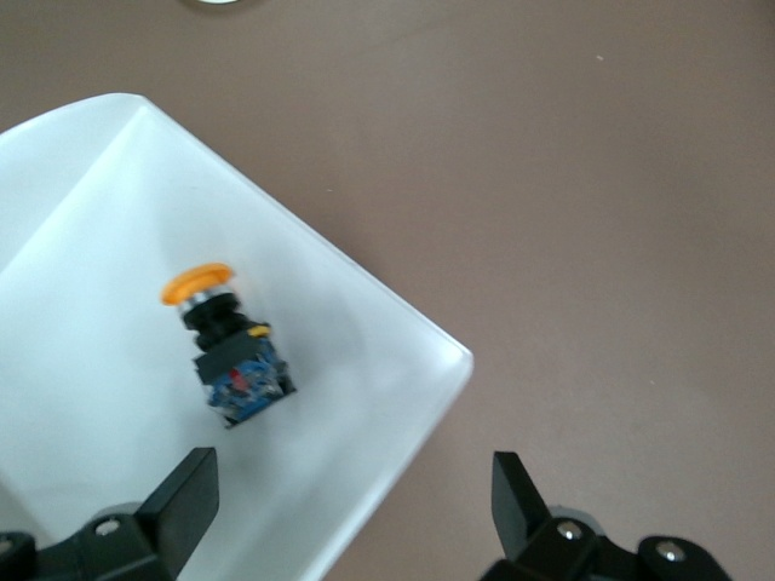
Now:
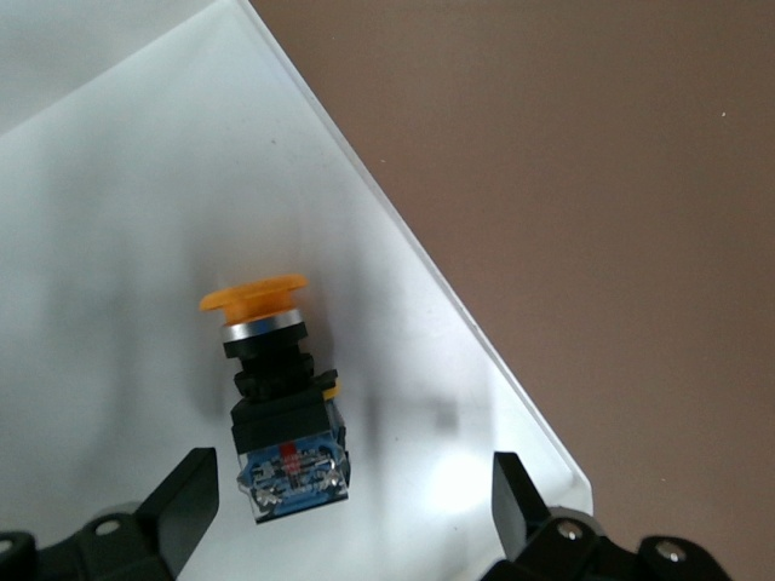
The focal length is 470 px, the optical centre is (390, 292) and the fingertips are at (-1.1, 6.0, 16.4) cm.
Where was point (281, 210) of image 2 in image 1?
[209, 228]
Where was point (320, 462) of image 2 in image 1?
[257, 377]
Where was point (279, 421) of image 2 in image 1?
[224, 357]
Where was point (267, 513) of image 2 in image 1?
[232, 422]
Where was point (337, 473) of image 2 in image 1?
[271, 382]
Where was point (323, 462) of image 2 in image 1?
[260, 377]
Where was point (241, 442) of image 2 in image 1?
[204, 378]
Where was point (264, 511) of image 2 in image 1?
[230, 420]
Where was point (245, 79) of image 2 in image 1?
[167, 155]
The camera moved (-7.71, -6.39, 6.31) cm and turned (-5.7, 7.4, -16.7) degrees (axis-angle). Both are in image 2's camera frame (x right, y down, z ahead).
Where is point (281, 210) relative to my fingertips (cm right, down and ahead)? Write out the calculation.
Match in image 1: (209, 228)
Lens distortion: small
With the camera's turn undone = (209, 228) rotated by (5.7, -7.4, 16.7) degrees = (167, 112)
Disparity in x = 167 - 281 = -114 px
Pixels from centre = 167 - 390 = -223 px
Depth = (focal length * move right - pixels from centre * move ahead) / disparity = (470 * (-7.71) - (-223) * 6.31) / (-114) = (-3623.7 - (-1407.13)) / (-114) = -2216.57 / (-114) = 19.4 cm
Right of the camera = (x - centre x) * depth / focal length = (281 - 390) * 19.4 / 470 = -4.5 cm
Down from the camera = (y - centre y) * depth / focal length = (210 - 292) * 19.4 / 470 = -3.4 cm
From the fingertips = (right, down, depth) - fingertips = (-4.5, -3.4, 19.4) - (-1.1, 6.0, 16.4) = (-3.4, -9.4, 3.0) cm
Between the fingers? no
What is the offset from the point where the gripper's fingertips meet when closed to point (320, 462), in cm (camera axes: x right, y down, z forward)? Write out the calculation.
Match in image 1: (257, 377)
Lens distortion: small
With the camera's turn undone = (257, 377) rotated by (5.7, -7.4, 16.7) degrees = (178, 281)
Disparity in y = 281 - 462 = -181 px
Pixels from centre = 281 - 292 = -11 px
Depth = (focal length * move down - pixels from centre * move ahead) / disparity = (470 * (-6.39) - (-11) * 6.31) / (-181) = (-3003.3 - (-69.41)) / (-181) = -2933.89 / (-181) = 16.2 cm
Right of the camera = (x - centre x) * depth / focal length = (320 - 390) * 16.2 / 470 = -2.4 cm
Down from the camera = (y - centre y) * depth / focal length = (462 - 292) * 16.2 / 470 = 5.9 cm
From the fingertips = (right, down, depth) - fingertips = (-2.4, 5.9, 16.2) - (-1.1, 6.0, 16.4) = (-1.3, -0.1, -0.2) cm
Between the fingers? yes
